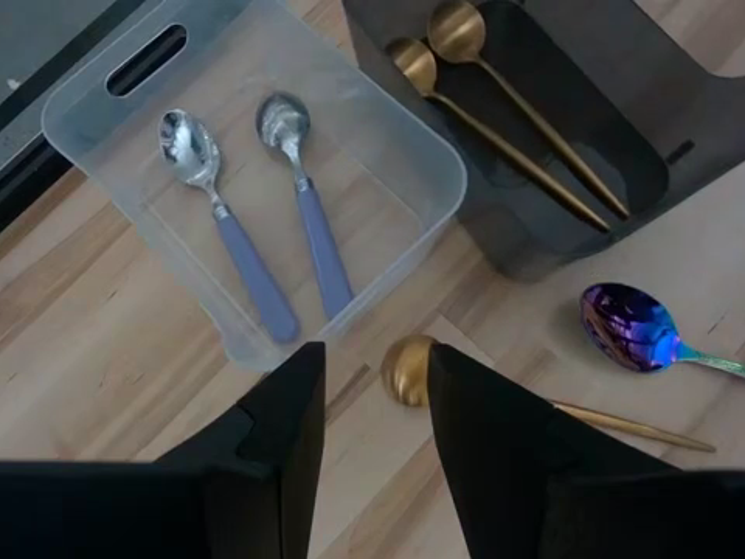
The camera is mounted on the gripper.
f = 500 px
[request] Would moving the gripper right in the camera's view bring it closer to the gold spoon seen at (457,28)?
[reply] Yes
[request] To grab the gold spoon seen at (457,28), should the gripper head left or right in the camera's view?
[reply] Right
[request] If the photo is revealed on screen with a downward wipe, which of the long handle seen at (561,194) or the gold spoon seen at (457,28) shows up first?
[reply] The gold spoon
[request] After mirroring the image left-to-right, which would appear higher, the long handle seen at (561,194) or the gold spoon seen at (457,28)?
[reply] The gold spoon
